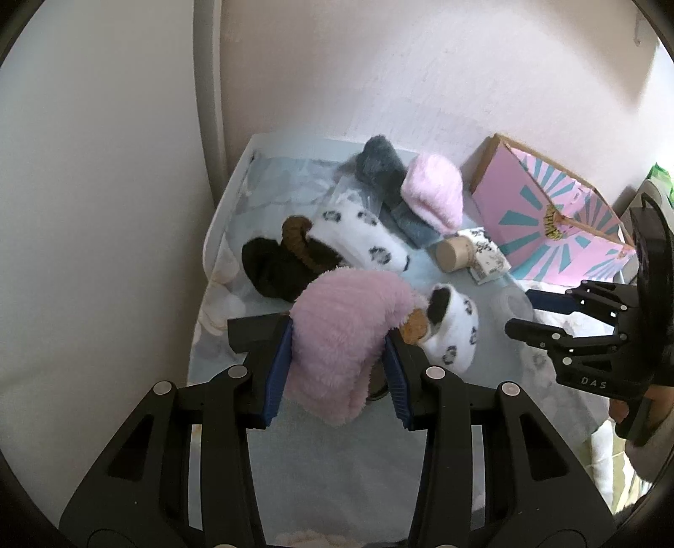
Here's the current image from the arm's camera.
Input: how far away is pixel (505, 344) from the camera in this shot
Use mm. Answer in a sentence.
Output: In camera coordinates, pixel (505, 344) has a depth of 221 millimetres.
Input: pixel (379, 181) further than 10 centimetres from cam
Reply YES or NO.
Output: YES
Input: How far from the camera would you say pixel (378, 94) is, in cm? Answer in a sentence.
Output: Pixel (378, 94) sits 26.0 centimetres from the camera.
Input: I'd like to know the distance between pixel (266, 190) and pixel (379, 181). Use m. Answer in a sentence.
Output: The vector from pixel (266, 190) to pixel (379, 181) has a length of 0.130 metres.
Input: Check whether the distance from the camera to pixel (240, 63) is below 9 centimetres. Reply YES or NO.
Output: NO
